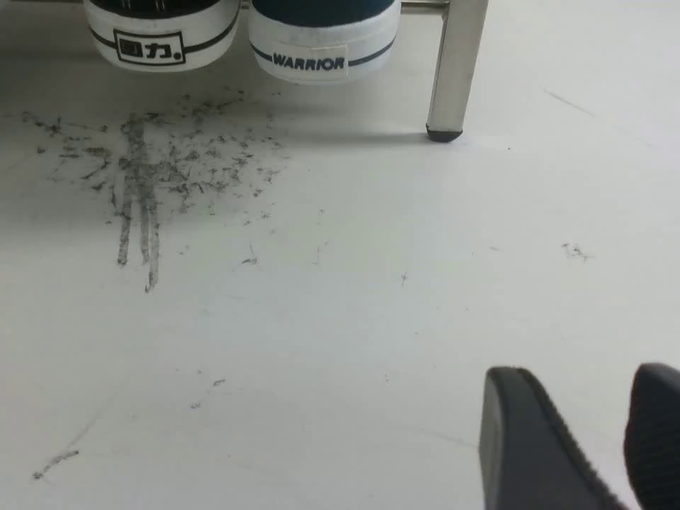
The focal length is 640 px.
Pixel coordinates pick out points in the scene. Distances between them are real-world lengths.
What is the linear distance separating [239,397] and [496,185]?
0.191 m

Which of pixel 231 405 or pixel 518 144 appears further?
pixel 518 144

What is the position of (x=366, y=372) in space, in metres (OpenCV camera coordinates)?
(0.011, 0.051, 0.278)

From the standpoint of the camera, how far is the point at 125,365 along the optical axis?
27.5 cm

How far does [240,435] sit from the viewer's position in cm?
25.4

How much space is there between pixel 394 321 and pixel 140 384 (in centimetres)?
11.6

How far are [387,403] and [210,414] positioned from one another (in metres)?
0.073

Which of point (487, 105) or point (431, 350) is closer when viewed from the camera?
point (431, 350)

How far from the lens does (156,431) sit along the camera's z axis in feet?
0.834

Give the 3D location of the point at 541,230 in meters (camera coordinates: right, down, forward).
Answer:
(0.105, -0.013, 0.341)

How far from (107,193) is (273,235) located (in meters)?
0.100

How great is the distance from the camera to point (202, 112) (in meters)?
0.417

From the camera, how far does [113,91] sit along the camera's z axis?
43.2 cm

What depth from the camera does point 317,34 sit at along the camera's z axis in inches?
11.66

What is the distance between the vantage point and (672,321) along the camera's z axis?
29.9 cm

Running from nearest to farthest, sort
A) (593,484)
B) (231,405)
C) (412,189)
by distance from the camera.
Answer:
(593,484) < (231,405) < (412,189)

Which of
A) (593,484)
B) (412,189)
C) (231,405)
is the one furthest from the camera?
(412,189)

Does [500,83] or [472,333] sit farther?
[500,83]

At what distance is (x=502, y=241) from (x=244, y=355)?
146mm

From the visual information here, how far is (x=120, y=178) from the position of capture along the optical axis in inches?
14.36

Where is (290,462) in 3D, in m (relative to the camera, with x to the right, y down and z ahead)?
(-0.019, 0.080, 0.248)

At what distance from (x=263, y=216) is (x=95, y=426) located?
141mm

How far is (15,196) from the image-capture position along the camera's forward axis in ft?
1.155
